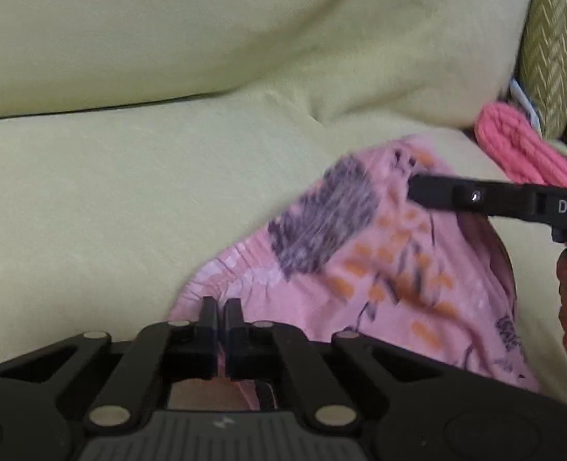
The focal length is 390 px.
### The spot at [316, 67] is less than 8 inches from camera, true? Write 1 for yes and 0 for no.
0

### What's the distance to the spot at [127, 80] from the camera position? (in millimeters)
Approx. 301 millimeters.

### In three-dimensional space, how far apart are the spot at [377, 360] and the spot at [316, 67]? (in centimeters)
Approx. 42.3 centimeters.

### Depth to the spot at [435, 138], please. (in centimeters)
Approx. 57.0 centimeters.

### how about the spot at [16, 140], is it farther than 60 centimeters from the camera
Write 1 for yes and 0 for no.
0

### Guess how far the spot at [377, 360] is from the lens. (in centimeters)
Approx. 8.9 centimeters.

